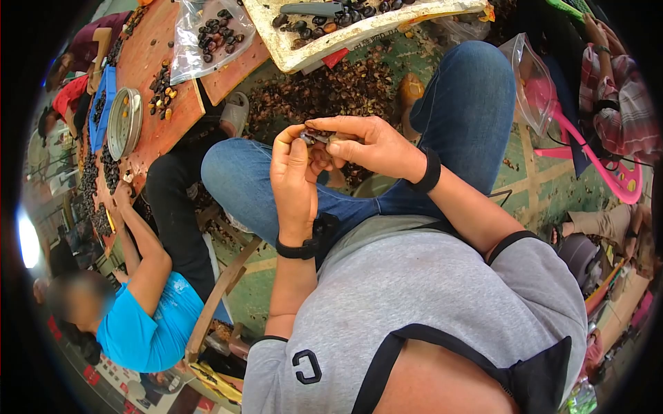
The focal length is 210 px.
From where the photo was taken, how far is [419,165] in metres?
0.24

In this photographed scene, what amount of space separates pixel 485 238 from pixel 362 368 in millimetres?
249

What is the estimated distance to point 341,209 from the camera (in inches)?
16.60

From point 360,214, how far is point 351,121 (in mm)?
213

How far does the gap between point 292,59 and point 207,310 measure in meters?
0.70

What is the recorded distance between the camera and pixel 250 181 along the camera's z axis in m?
0.35

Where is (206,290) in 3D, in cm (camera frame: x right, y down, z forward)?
(-45.2, 26.5, 54.3)

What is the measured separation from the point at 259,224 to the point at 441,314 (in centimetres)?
32.6

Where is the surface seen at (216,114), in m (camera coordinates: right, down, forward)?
(-0.517, -0.379, 0.673)

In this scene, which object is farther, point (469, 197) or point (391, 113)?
point (391, 113)

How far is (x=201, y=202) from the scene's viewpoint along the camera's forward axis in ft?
2.89

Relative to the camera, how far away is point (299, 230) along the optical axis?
0.28m

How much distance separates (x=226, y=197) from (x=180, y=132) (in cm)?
23.2

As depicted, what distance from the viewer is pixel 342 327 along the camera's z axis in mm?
191

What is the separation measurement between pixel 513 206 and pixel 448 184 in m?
0.77

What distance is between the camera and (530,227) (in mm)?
732

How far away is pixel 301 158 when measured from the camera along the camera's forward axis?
24.8 cm

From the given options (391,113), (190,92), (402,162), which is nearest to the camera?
(402,162)

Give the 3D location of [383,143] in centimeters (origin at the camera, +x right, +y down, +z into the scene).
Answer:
(4.2, -7.4, 23.0)

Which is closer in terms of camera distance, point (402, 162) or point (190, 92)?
point (402, 162)

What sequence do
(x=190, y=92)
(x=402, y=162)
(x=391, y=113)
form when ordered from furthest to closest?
1. (x=391, y=113)
2. (x=190, y=92)
3. (x=402, y=162)

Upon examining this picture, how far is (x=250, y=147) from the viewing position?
0.36 meters
